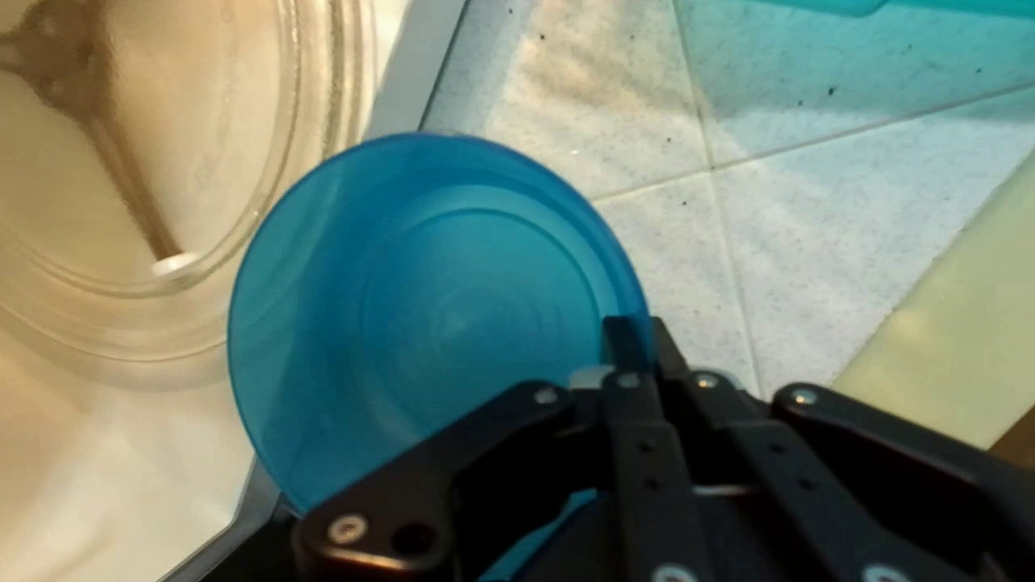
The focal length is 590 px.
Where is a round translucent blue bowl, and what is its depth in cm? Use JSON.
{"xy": [437, 276], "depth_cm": 17.7}
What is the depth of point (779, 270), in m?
0.210
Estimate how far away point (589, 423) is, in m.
0.121
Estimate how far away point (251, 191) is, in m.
0.214
